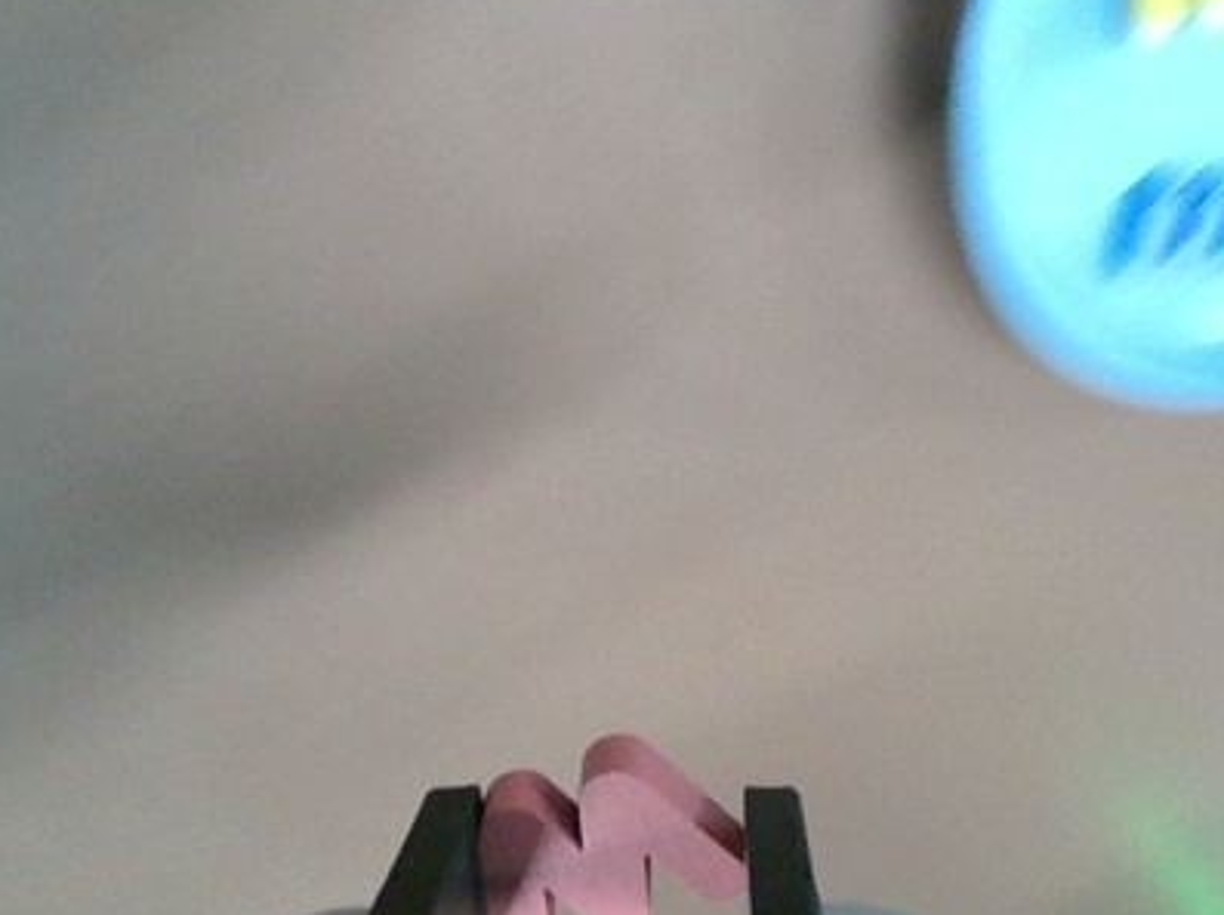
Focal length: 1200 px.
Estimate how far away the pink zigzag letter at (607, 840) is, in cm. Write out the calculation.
True size ≈ 3.1 cm
Edges: (482, 883), (718, 802)
Size in pixels = sqrt((718 - 482)^2 + (883 - 802)^2) = 250 px
Depth = focal length * true size / size in pixels = 1200 * 3.1 / 250 = 14.9 cm
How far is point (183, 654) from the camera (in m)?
0.293
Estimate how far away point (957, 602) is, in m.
0.358
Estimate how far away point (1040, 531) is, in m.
0.348
